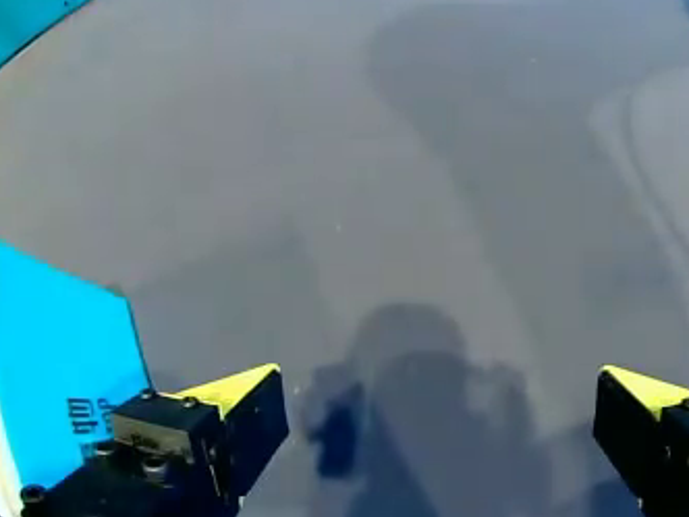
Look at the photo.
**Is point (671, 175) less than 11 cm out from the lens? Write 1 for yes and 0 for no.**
0

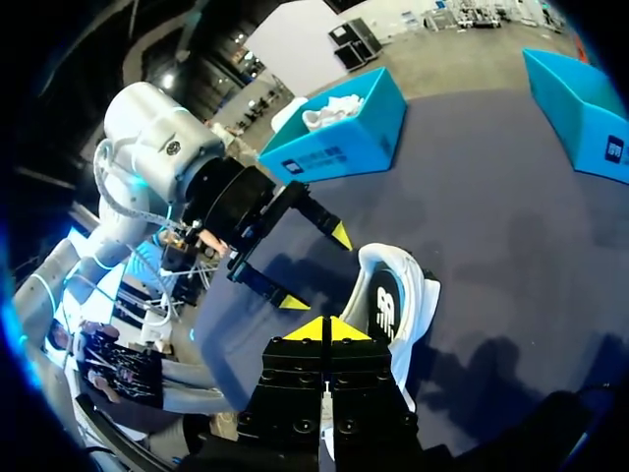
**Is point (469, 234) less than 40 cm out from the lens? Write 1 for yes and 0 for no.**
1

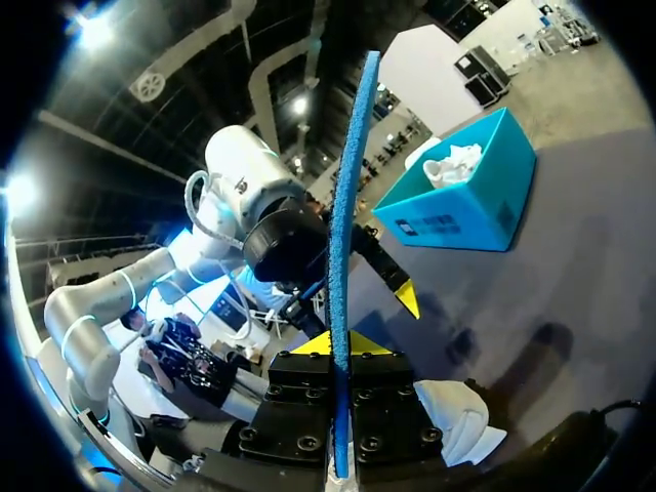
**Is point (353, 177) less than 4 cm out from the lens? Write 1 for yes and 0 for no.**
0

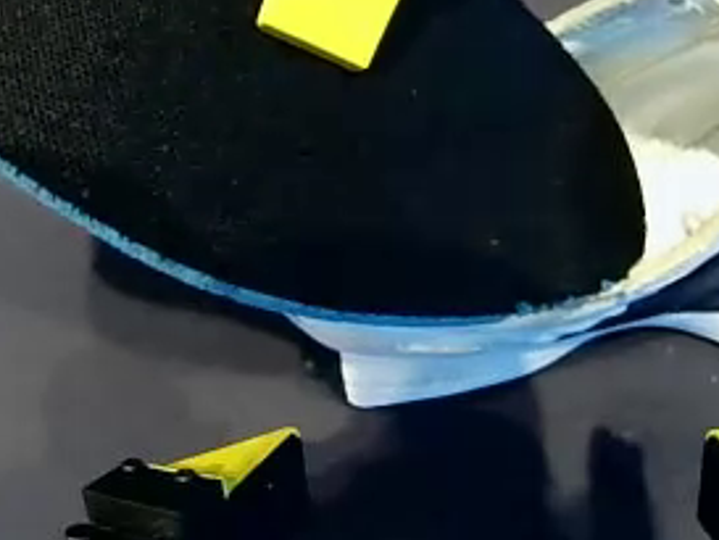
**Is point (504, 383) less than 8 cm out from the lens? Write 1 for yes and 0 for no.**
0

